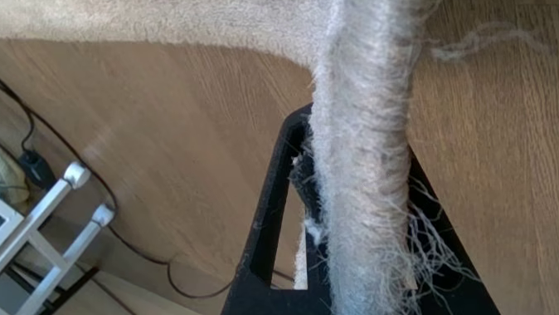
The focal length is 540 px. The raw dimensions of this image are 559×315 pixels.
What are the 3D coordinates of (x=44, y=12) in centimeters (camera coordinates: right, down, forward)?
(-29.1, -18.0, 67.2)

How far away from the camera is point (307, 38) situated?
0.46m

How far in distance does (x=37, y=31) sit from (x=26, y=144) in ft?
1.79

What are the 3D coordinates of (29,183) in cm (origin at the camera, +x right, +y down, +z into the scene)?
(-65.6, 6.7, 143.2)

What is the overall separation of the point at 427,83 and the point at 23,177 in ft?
4.10

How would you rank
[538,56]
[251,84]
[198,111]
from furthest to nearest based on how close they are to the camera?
[198,111] > [251,84] > [538,56]

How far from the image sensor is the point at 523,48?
379 mm

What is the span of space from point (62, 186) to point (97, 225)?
0.18m

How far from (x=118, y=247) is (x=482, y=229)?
117.6 cm

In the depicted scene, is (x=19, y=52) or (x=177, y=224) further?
(x=177, y=224)

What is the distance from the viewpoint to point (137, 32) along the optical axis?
0.60m

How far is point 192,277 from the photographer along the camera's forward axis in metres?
1.37

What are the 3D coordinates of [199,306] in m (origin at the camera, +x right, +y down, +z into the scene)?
(-0.232, 0.431, 1.583)

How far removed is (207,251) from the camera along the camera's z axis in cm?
114.0

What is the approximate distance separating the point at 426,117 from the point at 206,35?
0.735 feet

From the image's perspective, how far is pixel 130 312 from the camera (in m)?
2.27

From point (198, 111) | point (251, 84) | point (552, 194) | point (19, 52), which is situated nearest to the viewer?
point (552, 194)

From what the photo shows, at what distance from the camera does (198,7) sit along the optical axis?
0.51 metres

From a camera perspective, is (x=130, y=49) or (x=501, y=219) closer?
(x=501, y=219)

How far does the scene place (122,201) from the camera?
3.844ft

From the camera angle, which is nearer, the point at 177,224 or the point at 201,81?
the point at 201,81

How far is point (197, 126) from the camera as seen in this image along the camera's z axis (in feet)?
2.36

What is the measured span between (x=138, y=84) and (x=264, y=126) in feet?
0.65
